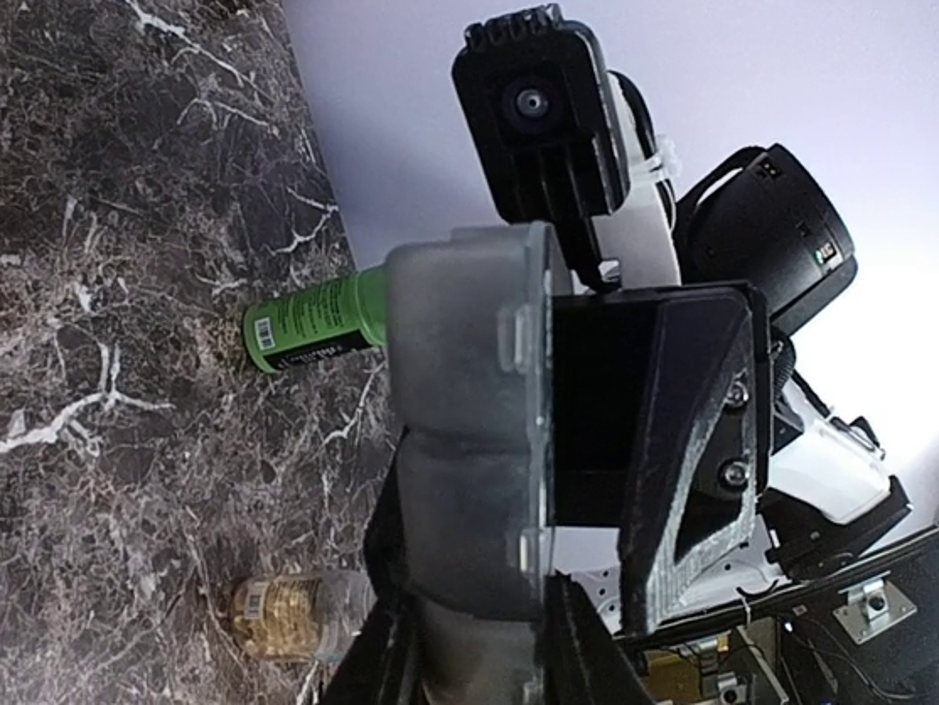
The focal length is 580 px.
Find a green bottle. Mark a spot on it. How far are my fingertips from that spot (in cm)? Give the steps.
Where the fingertips would meet: at (482, 609), depth ~ 9.2 cm
Green bottle: at (332, 317), depth ~ 35.2 cm
Ahead = object depth - fingertip depth = 35.2 - 9.2 = 26.0 cm
Right of the fingertips ~ -8.7 cm
Down from the fingertips ~ -4.5 cm
Distance = sqrt(ahead**2 + right**2 + down**2) = sqrt(26.0**2 + (-8.7)**2 + (-4.5)**2) = 27.8 cm
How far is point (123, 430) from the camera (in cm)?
23.6
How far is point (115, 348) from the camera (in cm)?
24.6
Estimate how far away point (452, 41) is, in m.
0.638
